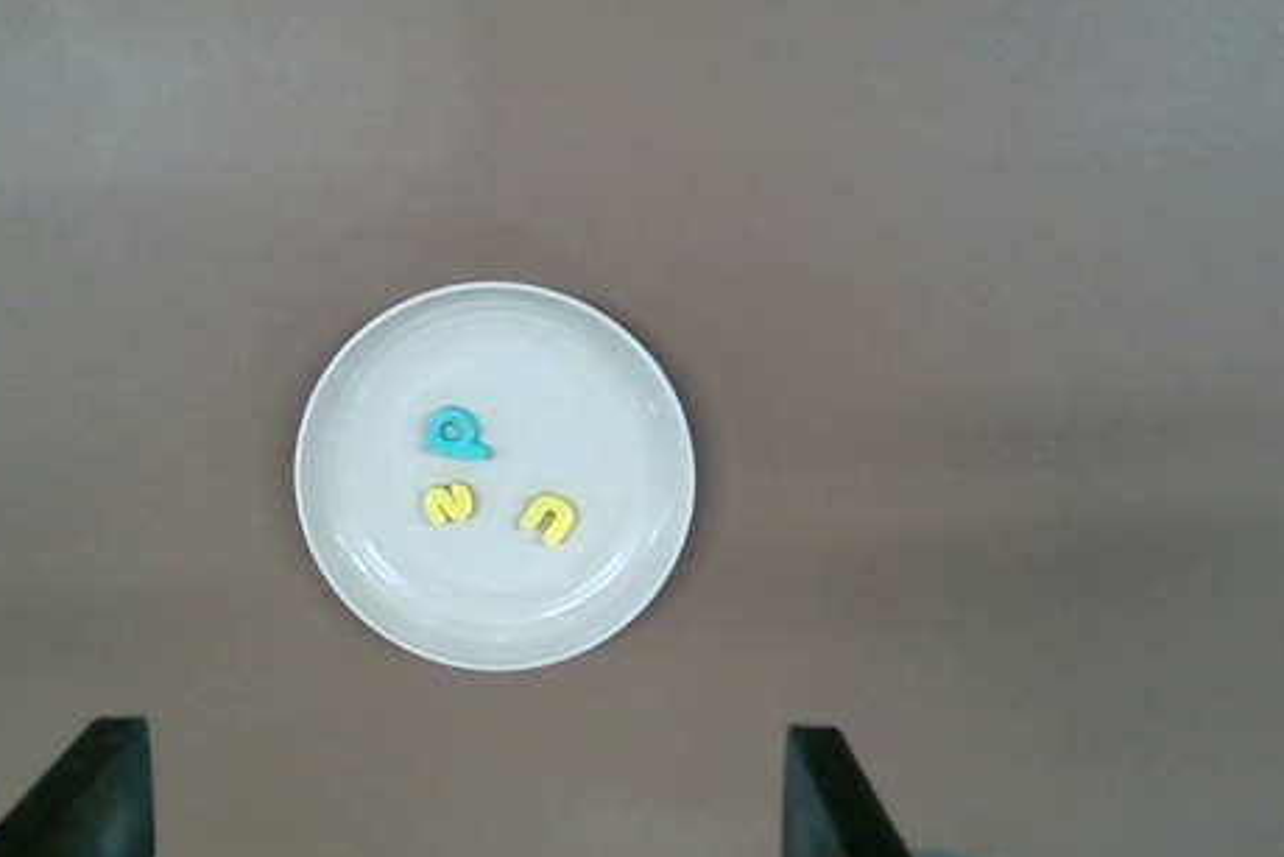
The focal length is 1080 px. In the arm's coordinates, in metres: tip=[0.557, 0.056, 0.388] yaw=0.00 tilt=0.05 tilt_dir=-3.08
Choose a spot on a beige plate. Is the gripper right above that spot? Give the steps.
Beige plate: at (367, 554)
Spot straight below the gripper: (559, 384)
Offset right in the image ≈ -0.100 m
Offset up in the image ≈ -0.088 m
Image right, in the arm's axes = (cos(yaw), sin(yaw)) = (cos(0.00), sin(0.00)) = (1.000, 0.000)
Image up, in the arm's axes = (-sin(yaw), cos(yaw)) = (0.000, 1.000)
Move = offset right * image right + offset up * image up = -0.100 * (1.000, 0.000) + (-0.088) * (0.000, 1.000) = (-0.100, -0.088) m
Target = tip + move = (0.557, 0.056) + (-0.100, -0.088) = (0.457, -0.032) m
Distance to move = sqrt((-0.100)^2 + (-0.088)^2) = 0.133 m
Lined up (within 0.02 m)? 0.133 >= 0.02, so no
